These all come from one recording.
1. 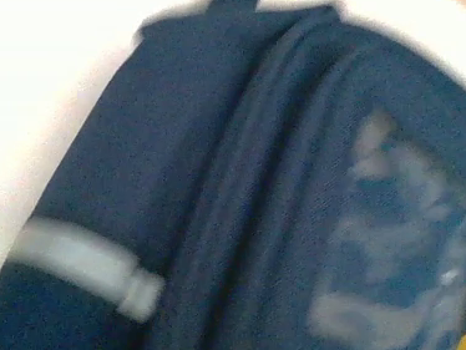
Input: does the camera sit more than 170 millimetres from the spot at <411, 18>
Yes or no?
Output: Yes
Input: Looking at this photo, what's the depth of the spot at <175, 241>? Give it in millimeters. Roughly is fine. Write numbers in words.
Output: One hundred forty-two millimetres
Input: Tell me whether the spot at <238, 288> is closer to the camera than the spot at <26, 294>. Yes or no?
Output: No
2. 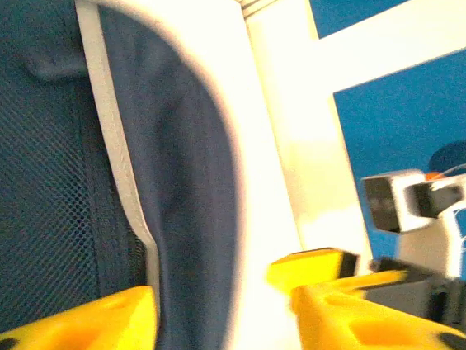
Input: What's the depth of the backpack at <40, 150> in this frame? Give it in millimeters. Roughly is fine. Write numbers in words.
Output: Two hundred sixty-four millimetres
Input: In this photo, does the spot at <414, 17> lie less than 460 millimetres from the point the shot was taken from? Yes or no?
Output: No
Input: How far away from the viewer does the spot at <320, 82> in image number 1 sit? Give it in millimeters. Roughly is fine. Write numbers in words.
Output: One hundred eighty-six millimetres
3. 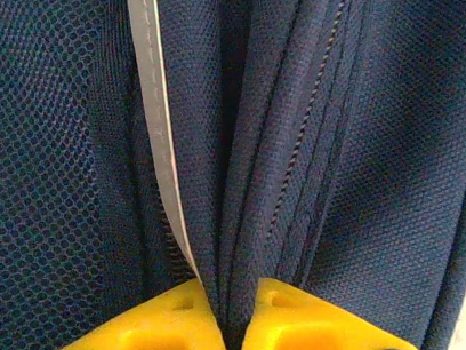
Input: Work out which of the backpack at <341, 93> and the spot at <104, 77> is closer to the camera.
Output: The backpack at <341, 93>
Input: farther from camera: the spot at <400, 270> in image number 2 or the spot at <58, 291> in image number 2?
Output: The spot at <58, 291> in image number 2
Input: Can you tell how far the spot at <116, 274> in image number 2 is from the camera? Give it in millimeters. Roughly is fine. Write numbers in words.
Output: Two hundred ninety-nine millimetres
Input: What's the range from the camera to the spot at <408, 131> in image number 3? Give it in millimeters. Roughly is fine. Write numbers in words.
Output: One hundred six millimetres
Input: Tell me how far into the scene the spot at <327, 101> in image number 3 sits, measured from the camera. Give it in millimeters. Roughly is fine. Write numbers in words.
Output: Ninety-one millimetres
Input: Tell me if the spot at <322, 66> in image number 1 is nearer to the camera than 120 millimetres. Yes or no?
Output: No
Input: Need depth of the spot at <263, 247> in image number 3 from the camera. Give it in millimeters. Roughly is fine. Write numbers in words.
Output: Eighty-four millimetres
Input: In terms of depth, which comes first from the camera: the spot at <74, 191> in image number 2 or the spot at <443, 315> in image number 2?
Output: The spot at <443, 315> in image number 2
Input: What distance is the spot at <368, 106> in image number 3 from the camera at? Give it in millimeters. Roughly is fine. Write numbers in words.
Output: One hundred seven millimetres
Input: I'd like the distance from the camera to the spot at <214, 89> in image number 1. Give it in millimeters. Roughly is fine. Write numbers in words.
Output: One hundred sixty-three millimetres
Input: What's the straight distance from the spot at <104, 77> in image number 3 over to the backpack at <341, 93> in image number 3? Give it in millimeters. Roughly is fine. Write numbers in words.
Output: Sixty-four millimetres
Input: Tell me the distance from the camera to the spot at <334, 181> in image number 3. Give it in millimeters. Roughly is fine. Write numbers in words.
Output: One hundred six millimetres
